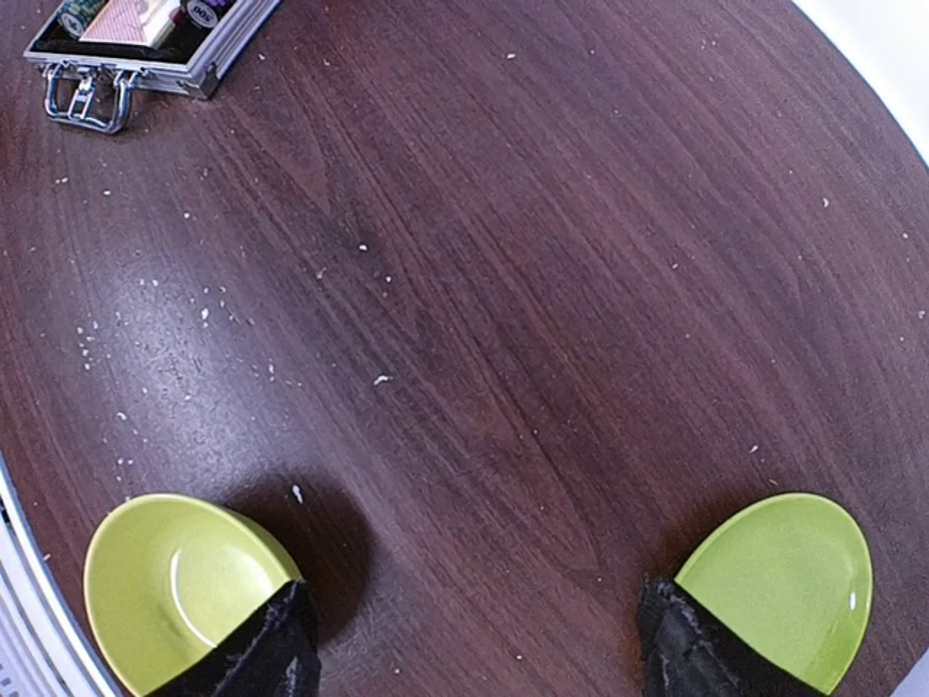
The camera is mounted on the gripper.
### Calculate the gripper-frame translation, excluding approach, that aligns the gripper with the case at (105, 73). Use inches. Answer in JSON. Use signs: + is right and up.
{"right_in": -9.9, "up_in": 6.4}

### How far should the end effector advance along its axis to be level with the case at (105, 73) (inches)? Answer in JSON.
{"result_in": 8.9}

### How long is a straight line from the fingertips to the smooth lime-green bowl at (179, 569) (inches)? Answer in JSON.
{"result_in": 7.5}

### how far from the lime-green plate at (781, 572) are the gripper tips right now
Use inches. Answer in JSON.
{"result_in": 8.6}

